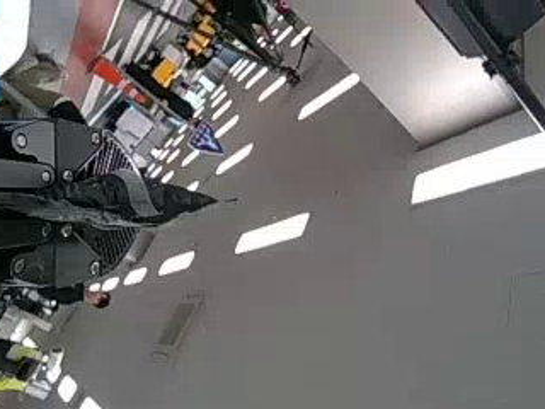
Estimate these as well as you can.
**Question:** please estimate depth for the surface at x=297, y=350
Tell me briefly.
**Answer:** It's 2.52 m away.

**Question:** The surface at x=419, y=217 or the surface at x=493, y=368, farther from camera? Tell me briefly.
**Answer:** My answer is the surface at x=419, y=217.

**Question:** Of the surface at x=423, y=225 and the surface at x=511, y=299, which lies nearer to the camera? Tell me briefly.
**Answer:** That would be the surface at x=511, y=299.

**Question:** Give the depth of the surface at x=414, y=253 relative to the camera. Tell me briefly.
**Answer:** That's 2.25 m.

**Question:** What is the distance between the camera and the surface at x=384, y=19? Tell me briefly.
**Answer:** Roughly 2.24 m from the viewpoint.

